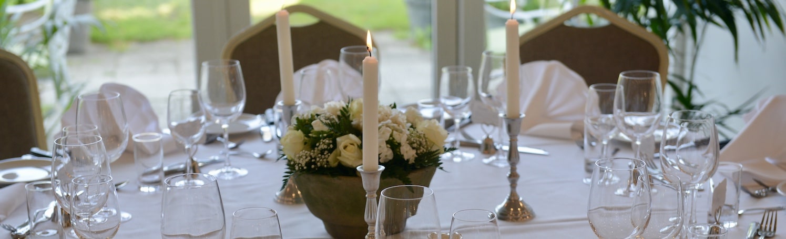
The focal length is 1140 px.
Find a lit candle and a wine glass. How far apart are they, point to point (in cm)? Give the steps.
Lit candle: pixel (369, 110), depth ≈ 152.9 cm
Wine glass: pixel (224, 105), depth ≈ 211.5 cm
Gap in the image plane ≈ 28.2 cm
Depth gap = 211.5 − 152.9 = 58.6 cm
Straight-line distance = √(gap in the image plane² + depth gap²) = √(28.2² + 58.6²) = 65.0 cm
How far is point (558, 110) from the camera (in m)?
2.460
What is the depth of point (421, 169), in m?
1.712
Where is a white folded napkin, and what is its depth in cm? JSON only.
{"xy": [133, 115], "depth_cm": 231.7}
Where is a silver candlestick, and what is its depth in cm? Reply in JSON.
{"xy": [513, 198], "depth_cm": 185.0}
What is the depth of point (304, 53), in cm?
297.3
